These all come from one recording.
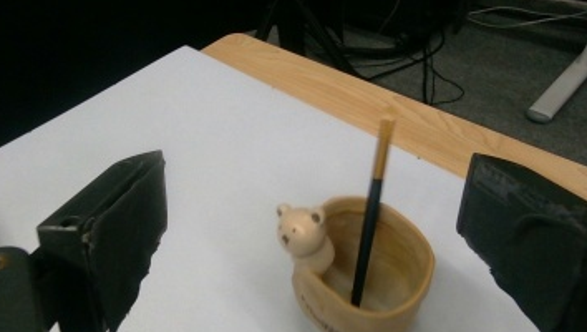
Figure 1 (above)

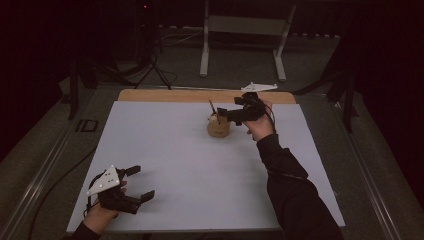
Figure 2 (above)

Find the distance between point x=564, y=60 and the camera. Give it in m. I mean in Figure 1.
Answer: 1.41 metres
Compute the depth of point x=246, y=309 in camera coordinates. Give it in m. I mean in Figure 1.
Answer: 0.27 metres
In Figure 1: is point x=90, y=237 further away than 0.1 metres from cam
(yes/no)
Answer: No
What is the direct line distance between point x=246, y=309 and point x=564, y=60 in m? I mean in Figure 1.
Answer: 1.65 metres
